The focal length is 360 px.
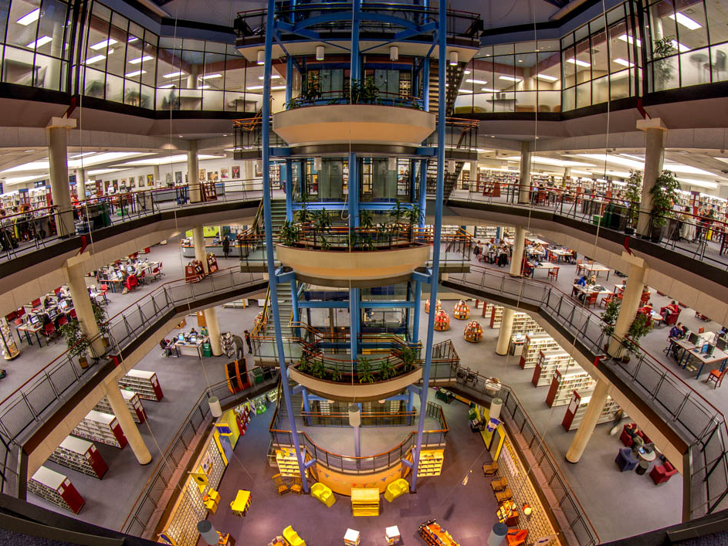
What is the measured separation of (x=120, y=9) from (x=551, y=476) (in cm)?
2452

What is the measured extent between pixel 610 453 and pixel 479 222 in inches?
475

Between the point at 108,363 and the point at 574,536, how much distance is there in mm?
16388

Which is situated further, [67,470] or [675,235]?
[67,470]

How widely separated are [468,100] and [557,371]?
47.7 ft

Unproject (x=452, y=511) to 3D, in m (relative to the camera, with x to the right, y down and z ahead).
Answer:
(3.54, 9.62, 14.41)

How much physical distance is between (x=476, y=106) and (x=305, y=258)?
14.3 meters

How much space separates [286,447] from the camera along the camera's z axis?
15.0m

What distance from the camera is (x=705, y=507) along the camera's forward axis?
23.7 feet

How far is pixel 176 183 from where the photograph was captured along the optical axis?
40981mm

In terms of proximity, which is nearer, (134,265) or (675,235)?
(675,235)

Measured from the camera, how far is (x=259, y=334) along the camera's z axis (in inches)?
593

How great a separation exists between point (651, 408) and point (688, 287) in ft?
11.5

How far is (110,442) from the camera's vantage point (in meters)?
15.1

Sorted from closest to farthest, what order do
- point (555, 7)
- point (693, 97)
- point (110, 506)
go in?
point (693, 97), point (110, 506), point (555, 7)

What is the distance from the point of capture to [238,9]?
55.6ft

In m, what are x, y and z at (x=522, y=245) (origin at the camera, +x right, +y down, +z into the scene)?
(8.93, -1.53, 20.22)

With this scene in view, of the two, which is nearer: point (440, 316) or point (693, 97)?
point (693, 97)

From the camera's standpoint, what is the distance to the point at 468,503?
1472cm

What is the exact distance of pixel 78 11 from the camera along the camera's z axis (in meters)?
11.4

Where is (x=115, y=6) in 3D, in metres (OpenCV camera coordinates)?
(-9.78, -10.47, 13.88)

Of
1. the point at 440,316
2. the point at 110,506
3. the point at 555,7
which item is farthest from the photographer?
the point at 440,316

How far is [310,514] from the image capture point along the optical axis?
14.3 meters
